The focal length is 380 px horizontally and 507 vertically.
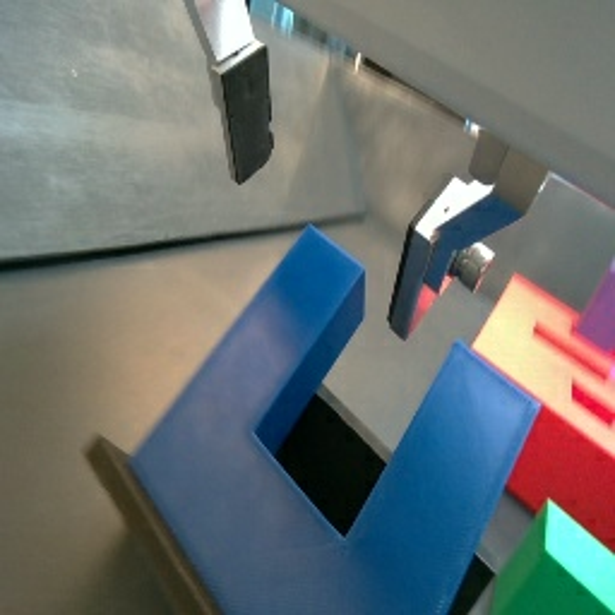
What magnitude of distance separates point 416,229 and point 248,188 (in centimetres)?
31.4

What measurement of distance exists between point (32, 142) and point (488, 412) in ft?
0.940

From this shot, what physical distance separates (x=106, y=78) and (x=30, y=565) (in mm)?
267

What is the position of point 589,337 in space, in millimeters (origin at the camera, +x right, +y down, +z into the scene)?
(267, 21, 343)

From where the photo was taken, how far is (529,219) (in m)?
0.480

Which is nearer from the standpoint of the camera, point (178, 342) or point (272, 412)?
point (272, 412)

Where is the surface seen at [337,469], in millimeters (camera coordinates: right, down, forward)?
(16, 53, 163)

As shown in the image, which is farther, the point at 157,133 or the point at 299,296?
the point at 157,133

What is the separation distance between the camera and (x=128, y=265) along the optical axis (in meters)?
0.275

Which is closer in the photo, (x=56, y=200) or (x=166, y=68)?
(x=56, y=200)

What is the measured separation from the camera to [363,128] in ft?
1.928

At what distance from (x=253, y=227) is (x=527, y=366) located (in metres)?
0.261

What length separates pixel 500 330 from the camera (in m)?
0.286

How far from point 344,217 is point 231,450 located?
0.441 meters

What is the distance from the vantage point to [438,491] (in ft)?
0.374

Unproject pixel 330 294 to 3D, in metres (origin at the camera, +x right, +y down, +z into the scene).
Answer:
(0.012, -0.004, 0.148)

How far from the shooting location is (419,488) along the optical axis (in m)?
0.115

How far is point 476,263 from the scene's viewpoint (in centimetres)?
11.0

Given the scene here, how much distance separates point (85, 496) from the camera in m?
0.151

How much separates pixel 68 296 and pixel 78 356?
1.78 inches

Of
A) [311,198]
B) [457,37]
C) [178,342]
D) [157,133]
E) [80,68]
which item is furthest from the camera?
[311,198]

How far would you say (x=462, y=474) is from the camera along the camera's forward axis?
4.52 inches

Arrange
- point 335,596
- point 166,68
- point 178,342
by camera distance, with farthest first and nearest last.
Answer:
1. point 166,68
2. point 178,342
3. point 335,596
